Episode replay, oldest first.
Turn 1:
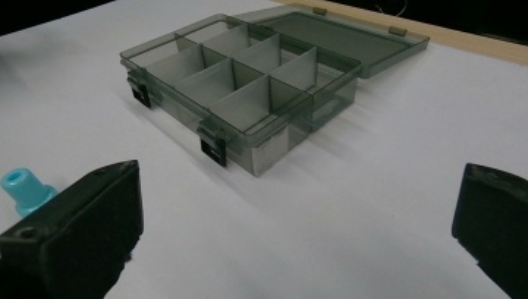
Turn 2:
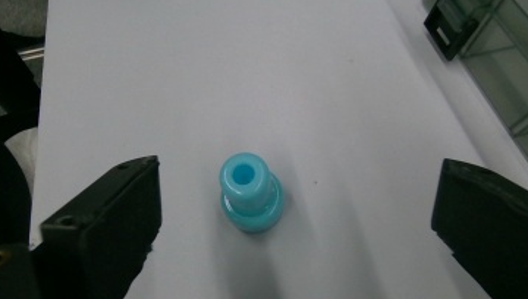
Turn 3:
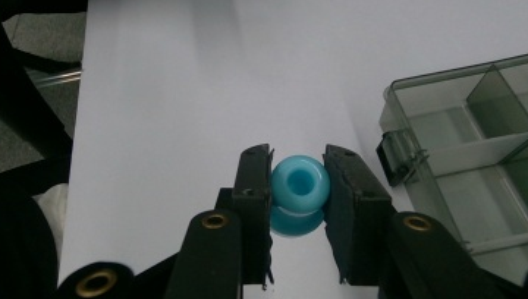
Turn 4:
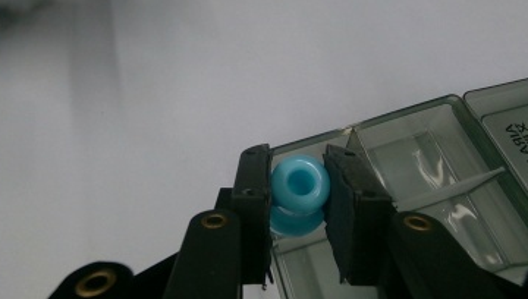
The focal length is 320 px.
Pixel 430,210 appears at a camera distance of 0.196 meters.
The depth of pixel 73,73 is 0.268 meters.
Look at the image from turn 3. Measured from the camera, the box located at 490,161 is 0.194 meters away.
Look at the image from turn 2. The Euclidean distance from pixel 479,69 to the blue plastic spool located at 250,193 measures 0.131 meters.
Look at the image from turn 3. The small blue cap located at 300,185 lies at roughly 0.090 meters from the camera.
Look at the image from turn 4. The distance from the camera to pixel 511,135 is 0.194 meters.
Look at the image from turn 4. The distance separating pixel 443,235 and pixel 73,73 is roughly 0.295 meters.
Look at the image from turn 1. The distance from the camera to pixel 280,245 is 0.195 meters.
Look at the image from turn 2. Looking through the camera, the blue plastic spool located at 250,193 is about 0.108 meters away.
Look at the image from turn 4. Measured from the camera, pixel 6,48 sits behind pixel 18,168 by 0.050 meters.
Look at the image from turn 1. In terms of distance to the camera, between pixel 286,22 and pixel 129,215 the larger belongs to pixel 286,22.
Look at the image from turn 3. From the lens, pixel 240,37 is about 0.277 meters away.
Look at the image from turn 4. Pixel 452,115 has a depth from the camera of 0.187 meters.
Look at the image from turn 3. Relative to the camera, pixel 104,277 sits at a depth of 0.060 meters.
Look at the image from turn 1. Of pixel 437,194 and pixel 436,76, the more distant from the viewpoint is pixel 436,76.
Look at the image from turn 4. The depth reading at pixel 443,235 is 0.066 meters.
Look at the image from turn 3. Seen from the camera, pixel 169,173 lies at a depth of 0.226 meters.
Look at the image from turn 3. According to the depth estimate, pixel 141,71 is 0.273 meters from the camera.
